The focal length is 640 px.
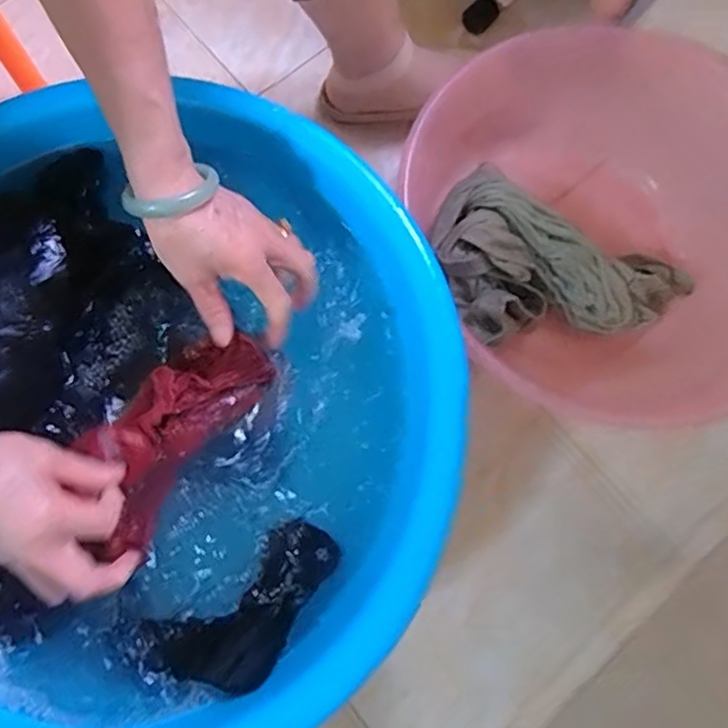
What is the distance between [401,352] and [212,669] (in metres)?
0.251

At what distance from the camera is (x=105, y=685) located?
44.5cm

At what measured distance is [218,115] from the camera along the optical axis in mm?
478

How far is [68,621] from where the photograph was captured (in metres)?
0.453

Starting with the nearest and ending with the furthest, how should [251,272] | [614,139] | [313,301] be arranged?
[251,272] → [313,301] → [614,139]

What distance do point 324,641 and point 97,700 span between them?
15.5 centimetres

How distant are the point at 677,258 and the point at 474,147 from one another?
9.02 inches

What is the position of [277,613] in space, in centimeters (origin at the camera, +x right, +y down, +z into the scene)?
(-6.2, 16.6, 46.3)

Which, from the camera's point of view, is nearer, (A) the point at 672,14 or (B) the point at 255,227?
(B) the point at 255,227

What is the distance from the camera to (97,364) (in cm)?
47.8

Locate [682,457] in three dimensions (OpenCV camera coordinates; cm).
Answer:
(30.3, 8.2, 69.8)

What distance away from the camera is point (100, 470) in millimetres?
452

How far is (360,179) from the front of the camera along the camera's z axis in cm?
48.4

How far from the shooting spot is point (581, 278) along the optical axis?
0.612 m

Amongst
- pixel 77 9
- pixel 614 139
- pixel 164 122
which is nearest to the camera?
pixel 77 9

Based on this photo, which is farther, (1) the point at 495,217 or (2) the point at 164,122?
(1) the point at 495,217

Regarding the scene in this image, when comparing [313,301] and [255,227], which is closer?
[255,227]

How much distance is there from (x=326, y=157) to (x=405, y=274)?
11.1 centimetres

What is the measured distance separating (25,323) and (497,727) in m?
0.501

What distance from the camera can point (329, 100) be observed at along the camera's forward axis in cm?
63.8

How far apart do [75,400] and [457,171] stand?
1.450 ft

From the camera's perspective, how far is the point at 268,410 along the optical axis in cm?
49.4

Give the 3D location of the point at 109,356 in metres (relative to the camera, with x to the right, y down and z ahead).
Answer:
(-0.200, -0.007, 0.481)
